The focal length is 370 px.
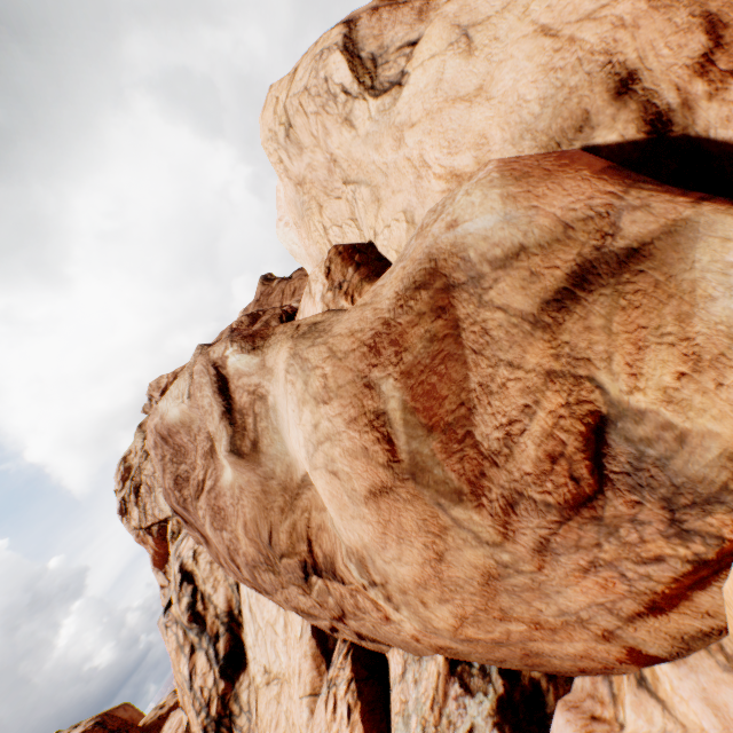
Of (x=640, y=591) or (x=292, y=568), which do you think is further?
(x=292, y=568)

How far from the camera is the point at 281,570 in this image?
8.89m

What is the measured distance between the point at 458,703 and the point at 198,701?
438 inches

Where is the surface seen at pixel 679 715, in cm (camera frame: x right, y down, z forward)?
(389, 433, 455)

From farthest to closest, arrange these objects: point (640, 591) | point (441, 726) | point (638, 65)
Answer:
1. point (441, 726)
2. point (638, 65)
3. point (640, 591)

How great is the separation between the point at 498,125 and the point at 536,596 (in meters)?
7.88

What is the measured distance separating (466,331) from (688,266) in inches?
107

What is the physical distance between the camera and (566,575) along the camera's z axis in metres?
4.62

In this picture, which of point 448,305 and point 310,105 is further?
point 310,105

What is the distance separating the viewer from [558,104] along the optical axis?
6.09m

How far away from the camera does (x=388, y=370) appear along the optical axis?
18.8 ft

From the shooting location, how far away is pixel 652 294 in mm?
4473

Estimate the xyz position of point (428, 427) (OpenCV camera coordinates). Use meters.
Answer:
(0.90, 0.88, 5.26)

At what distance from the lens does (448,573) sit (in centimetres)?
541

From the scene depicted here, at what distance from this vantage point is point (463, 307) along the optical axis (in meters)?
5.71

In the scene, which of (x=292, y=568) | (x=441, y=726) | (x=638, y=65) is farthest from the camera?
(x=292, y=568)

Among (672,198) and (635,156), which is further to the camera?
(635,156)

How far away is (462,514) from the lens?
4906 mm

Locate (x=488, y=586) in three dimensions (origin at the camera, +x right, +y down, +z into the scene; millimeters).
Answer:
(1746, 3156, 5246)

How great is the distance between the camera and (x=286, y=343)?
7520 millimetres

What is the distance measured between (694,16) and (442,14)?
5.79 metres

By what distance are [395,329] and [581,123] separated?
4.38m

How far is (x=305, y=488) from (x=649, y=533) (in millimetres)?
6103
